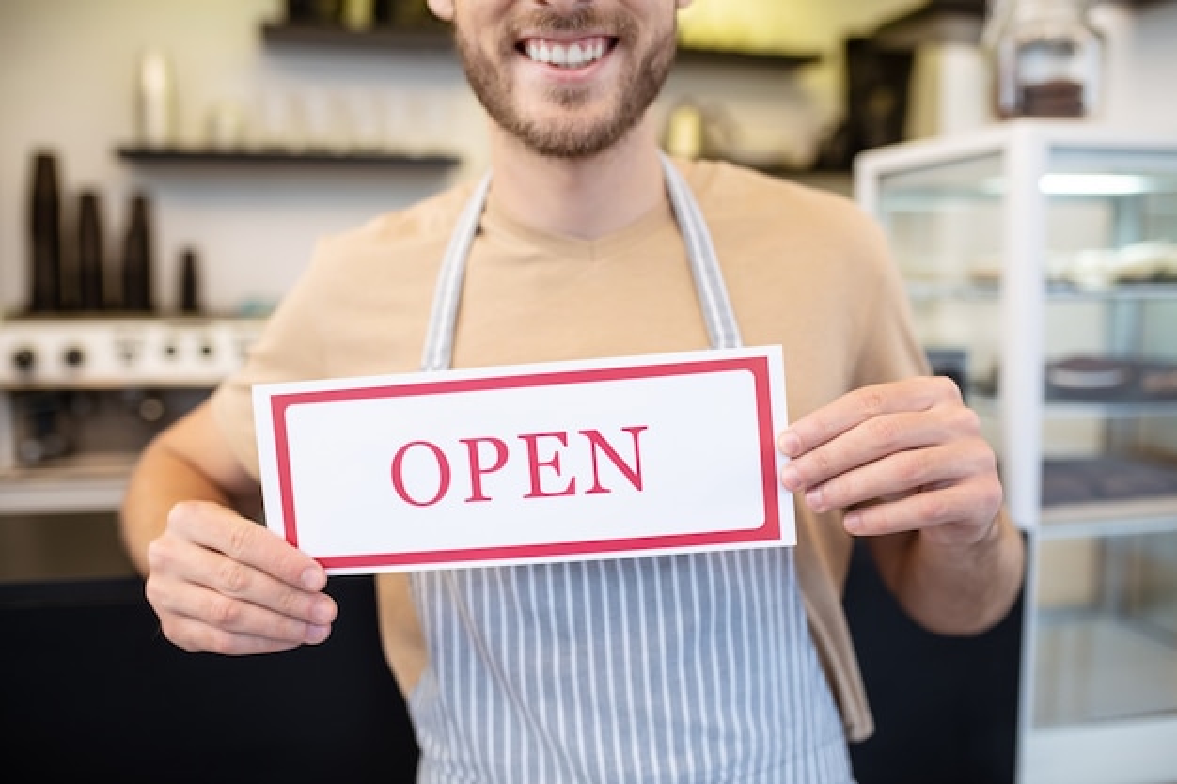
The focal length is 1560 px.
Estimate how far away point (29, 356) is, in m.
2.380
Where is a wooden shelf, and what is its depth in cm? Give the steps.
Location: (446, 46)
Endpoints: (262, 34), (815, 61)
Apparent size = √((815 - 262)² + (61 - 34)²) = 554 px
True size ≈ 91.9 cm
Distance from the camera = focal length · true size / apparent size = 1560 · 91.9 / 554 = 258.8 cm
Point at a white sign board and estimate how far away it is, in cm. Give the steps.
Location: (529, 463)
Endpoints: (262, 474), (777, 452)
Apparent size = √((777 - 262)² + (474 - 452)²) = 515 px
True size ≈ 31.2 cm
Distance from the camera = focal length · true size / apparent size = 1560 · 31.2 / 515 = 94.5 cm
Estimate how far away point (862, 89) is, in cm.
281.0
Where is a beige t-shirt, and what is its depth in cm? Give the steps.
Location: (602, 314)
Endpoints: (275, 314), (918, 348)
Apparent size = √((918 - 275)² + (348 - 314)²) = 644 px
True size ≈ 45.0 cm
Distance from the camera = focal length · true size / apparent size = 1560 · 45.0 / 644 = 109.0 cm
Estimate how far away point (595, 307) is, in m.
1.069
